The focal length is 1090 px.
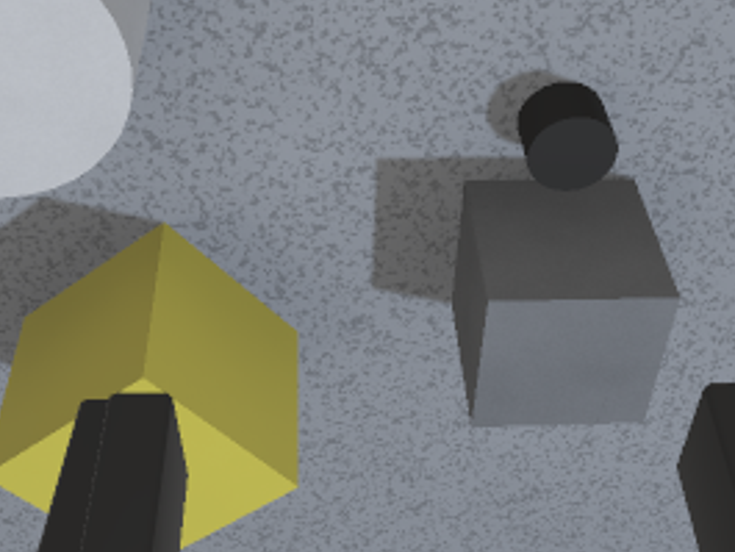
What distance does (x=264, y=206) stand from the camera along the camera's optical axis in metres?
0.25

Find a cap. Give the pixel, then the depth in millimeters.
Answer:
[567, 137], 226 millimeters

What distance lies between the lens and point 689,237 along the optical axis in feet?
0.87

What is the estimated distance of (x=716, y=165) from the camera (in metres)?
0.25

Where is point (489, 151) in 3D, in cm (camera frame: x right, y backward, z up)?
(2.8, -24.5, 2.8)

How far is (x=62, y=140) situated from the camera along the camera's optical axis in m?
0.19

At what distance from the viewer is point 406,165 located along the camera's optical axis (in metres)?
0.25

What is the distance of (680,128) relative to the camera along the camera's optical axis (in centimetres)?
24.3

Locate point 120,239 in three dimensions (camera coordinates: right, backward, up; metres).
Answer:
(-0.058, -0.257, 0.009)

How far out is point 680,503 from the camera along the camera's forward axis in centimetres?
34.2

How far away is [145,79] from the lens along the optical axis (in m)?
0.23

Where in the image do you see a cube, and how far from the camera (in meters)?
(558, 303), 0.223 meters
